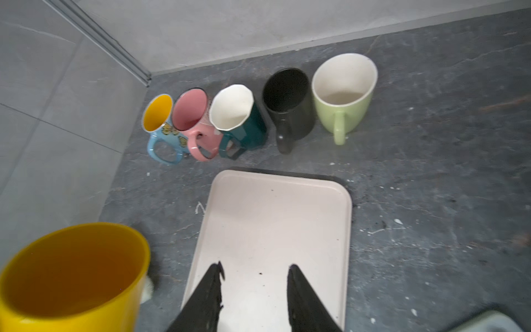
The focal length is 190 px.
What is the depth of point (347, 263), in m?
0.27
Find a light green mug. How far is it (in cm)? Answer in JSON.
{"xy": [345, 77], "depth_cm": 28.6}
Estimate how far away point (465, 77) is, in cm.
29.4
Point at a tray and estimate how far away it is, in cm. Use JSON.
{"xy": [275, 220], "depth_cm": 33.9}
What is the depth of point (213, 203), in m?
0.40
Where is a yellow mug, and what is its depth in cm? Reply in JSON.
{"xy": [72, 256], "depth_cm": 14.7}
